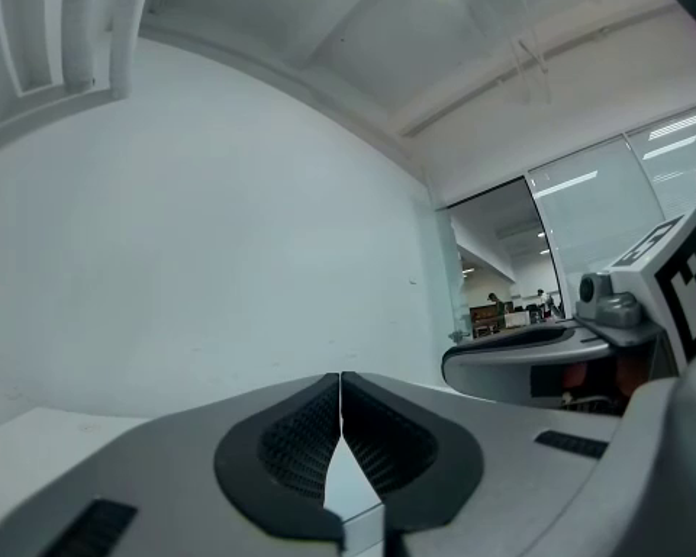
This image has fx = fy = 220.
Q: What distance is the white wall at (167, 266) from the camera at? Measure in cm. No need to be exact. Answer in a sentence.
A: The z-distance from the camera to the white wall at (167, 266) is 58cm.
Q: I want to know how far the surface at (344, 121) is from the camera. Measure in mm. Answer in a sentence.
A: Relative to the camera, the surface at (344, 121) sits at a depth of 1485mm.
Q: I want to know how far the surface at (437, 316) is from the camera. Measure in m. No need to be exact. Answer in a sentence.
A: The camera sees the surface at (437, 316) at a depth of 1.64m.
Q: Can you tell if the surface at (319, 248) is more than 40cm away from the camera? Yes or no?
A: Yes.
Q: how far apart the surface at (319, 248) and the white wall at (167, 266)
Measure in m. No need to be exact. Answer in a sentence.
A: Taking depth into account, the surface at (319, 248) and the white wall at (167, 266) are 0.63m apart.
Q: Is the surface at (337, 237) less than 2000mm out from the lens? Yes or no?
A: Yes.
